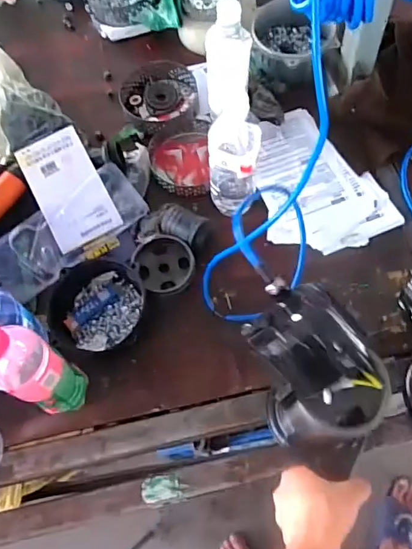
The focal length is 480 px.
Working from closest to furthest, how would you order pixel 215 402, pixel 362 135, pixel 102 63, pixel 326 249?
1. pixel 215 402
2. pixel 326 249
3. pixel 362 135
4. pixel 102 63

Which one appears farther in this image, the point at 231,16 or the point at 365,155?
the point at 365,155

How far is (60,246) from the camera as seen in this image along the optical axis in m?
0.704

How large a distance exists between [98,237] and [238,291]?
0.733 feet

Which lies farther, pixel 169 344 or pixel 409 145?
pixel 409 145

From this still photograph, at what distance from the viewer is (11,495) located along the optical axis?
4.059ft

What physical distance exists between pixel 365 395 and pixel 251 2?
0.713 metres

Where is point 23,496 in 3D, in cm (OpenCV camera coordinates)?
(-45.5, 55.1, 124.8)

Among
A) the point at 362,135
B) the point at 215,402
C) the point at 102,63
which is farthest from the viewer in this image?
the point at 102,63

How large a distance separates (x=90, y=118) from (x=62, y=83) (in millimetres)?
106

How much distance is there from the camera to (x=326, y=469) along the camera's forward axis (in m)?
0.570

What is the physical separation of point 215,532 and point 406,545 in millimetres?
465

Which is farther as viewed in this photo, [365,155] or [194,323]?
[365,155]

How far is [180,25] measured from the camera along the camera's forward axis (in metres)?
0.856

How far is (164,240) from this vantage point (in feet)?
2.352

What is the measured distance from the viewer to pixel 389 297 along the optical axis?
673 millimetres

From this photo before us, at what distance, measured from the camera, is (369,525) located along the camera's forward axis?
4.151 ft

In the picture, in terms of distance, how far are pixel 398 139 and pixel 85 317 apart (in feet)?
1.873

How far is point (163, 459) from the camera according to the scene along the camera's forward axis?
1291mm

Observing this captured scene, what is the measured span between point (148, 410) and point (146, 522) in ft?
2.750

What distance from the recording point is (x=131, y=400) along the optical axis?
64.4 cm

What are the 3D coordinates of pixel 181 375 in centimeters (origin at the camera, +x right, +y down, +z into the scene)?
(-3.2, 13.3, 64.7)

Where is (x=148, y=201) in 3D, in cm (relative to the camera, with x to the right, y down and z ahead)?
(-9.0, -11.4, 73.8)
